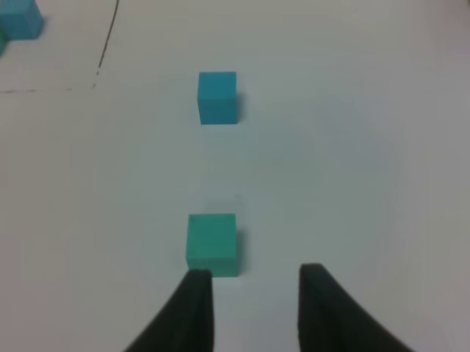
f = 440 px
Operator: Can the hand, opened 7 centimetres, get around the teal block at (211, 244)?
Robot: yes
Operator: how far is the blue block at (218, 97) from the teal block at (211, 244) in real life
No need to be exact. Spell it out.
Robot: seventeen centimetres
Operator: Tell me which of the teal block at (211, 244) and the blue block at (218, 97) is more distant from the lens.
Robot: the blue block
